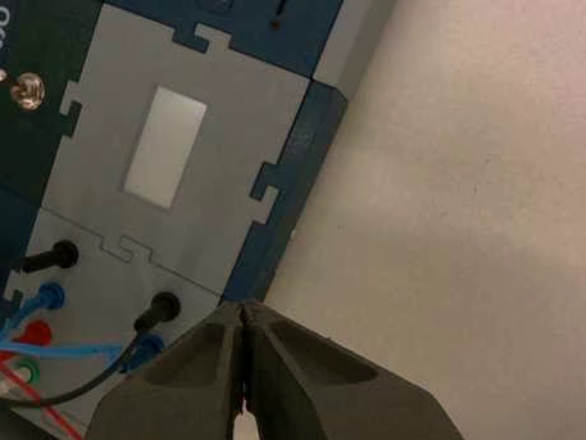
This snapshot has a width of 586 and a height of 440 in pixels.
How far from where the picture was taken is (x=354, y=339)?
262 mm

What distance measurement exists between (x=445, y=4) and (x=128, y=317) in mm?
191

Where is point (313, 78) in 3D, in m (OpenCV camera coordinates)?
(0.007, -0.055, 0.216)

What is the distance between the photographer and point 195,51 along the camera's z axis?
0.223 meters

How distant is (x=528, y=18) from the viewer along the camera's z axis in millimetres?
230

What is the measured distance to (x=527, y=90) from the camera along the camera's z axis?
23.3 cm

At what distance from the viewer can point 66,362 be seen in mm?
252

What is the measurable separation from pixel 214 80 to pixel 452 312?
0.469ft

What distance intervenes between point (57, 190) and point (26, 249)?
35 millimetres

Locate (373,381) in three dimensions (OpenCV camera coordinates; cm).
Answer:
(1.0, 2.0, 7.1)

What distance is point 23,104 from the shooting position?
23.9 centimetres

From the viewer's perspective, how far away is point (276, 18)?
0.215 meters

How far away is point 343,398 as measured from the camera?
2.62 inches

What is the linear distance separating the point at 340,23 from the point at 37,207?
15.7cm

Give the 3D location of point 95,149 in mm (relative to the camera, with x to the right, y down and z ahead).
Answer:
(-89, -32, 236)

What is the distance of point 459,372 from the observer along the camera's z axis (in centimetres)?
25.2

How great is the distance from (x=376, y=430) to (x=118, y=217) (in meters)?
0.198

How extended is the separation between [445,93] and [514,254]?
0.240ft
